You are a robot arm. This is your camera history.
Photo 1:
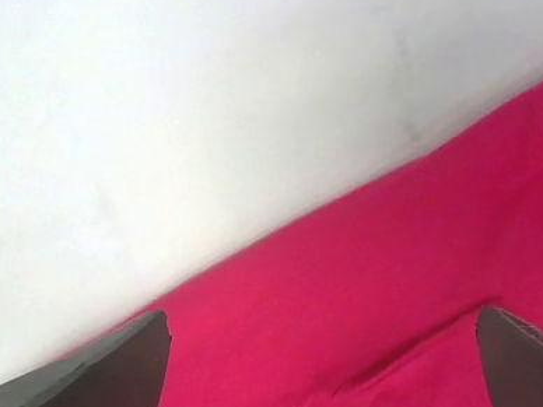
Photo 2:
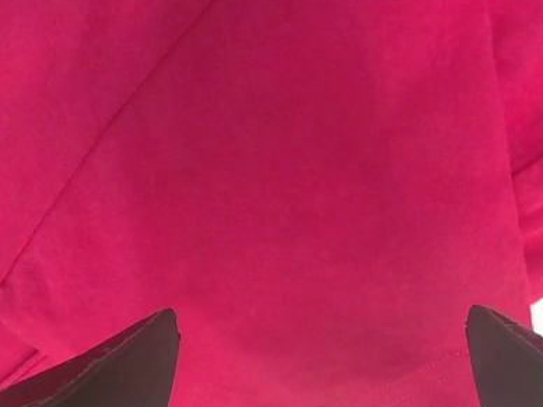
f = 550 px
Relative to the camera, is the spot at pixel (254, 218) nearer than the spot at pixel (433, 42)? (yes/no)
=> No
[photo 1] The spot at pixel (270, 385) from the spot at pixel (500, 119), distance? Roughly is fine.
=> Roughly 0.21 m
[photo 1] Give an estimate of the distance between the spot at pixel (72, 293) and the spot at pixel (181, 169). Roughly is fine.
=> Roughly 0.14 m
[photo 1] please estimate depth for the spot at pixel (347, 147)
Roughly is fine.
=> Roughly 0.31 m
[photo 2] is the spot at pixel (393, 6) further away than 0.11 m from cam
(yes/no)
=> Yes
